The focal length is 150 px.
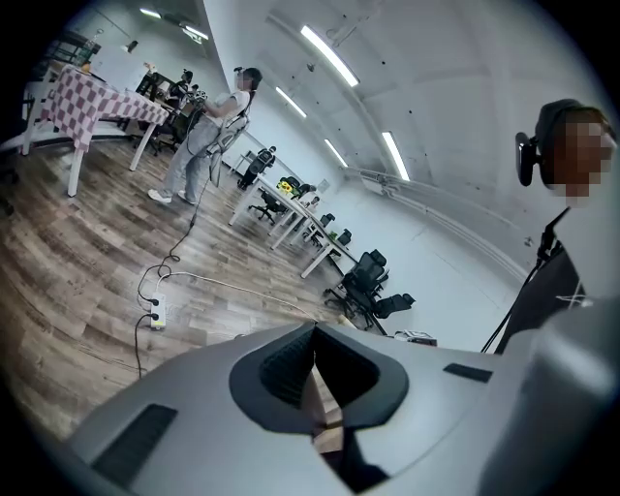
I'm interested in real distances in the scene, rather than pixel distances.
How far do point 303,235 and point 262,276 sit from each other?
3249 mm

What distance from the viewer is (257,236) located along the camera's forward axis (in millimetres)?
2244

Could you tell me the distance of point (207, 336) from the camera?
670mm

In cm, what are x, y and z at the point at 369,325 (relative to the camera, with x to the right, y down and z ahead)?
(108.6, 147.3, 254.5)

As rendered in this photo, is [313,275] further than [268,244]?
Yes

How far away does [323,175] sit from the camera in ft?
18.644

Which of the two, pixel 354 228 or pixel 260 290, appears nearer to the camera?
pixel 260 290

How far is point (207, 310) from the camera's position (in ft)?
2.611

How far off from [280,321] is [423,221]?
410.7 cm

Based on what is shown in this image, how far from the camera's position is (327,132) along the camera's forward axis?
4232 mm

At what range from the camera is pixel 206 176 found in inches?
98.20

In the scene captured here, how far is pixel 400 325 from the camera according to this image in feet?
8.589

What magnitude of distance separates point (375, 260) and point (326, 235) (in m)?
0.953

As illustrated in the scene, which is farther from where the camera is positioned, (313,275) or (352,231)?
(352,231)

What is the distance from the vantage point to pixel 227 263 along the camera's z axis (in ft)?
4.241

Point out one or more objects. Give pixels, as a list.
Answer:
- power strip [157,310]

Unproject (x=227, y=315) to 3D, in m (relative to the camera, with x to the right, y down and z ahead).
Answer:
(-0.602, 0.457, 0.886)

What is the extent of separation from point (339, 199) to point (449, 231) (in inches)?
171.03
